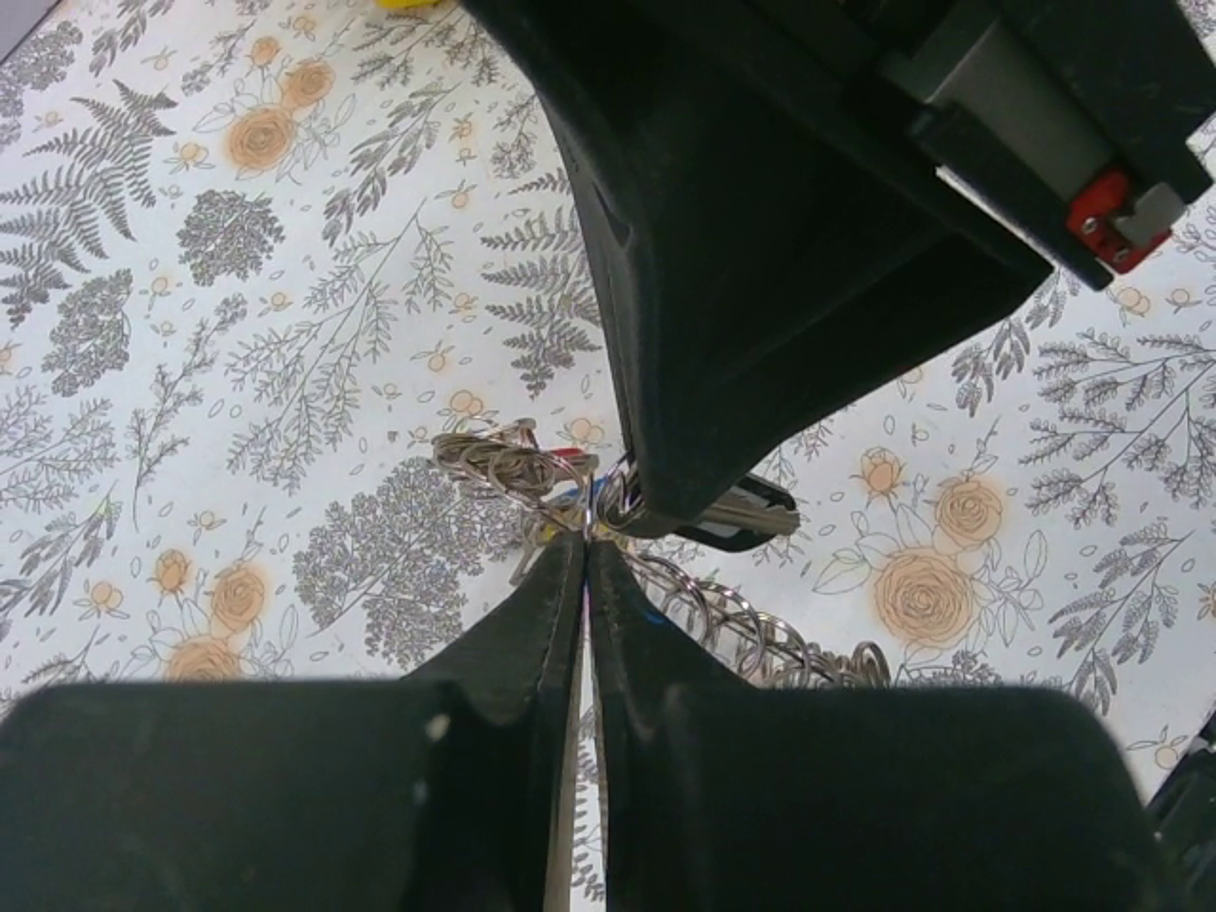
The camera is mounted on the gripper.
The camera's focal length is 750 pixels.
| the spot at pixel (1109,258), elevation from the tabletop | 0.23 metres. |
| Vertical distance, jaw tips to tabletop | 0.18 metres. |
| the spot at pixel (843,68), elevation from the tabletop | 0.26 metres. |
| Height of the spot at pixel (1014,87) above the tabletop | 0.26 metres. |
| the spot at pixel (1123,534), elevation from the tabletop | 0.00 metres. |
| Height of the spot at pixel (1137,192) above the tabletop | 0.24 metres. |
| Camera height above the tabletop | 0.33 metres. |
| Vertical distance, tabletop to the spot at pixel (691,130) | 0.26 metres. |
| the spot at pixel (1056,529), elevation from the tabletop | 0.00 metres. |
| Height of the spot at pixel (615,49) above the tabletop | 0.27 metres. |
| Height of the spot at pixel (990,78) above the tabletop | 0.26 metres. |
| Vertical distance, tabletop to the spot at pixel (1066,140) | 0.25 metres. |
